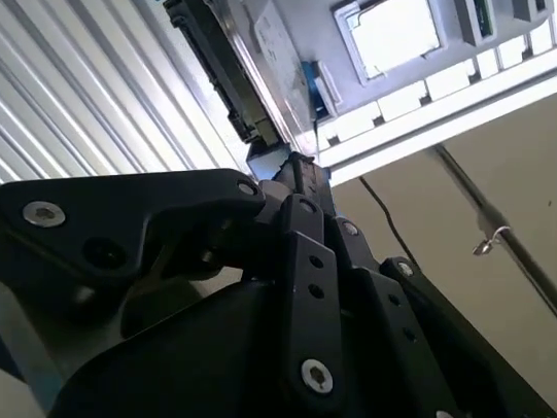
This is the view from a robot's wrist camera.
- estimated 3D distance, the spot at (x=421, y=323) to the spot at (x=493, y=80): 27.0 cm
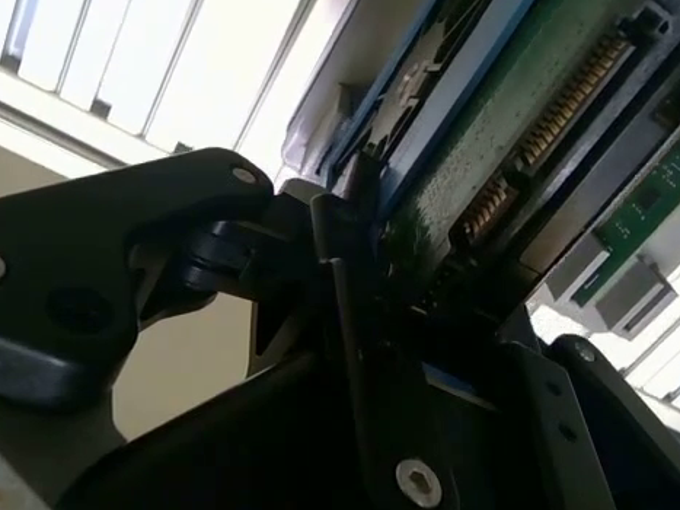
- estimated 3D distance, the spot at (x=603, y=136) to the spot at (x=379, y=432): 5.8 cm
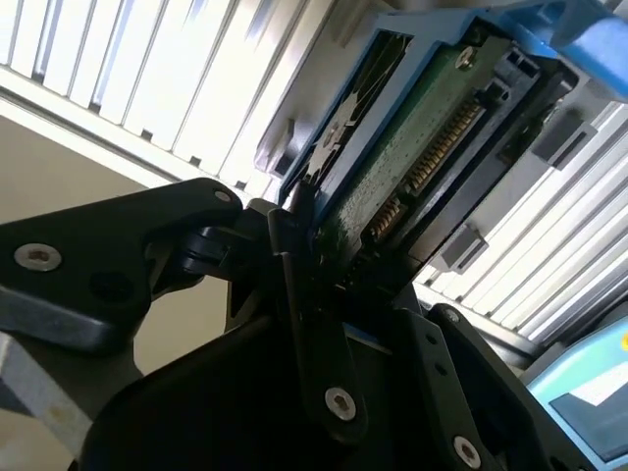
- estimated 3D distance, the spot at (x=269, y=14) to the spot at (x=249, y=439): 26.6 cm
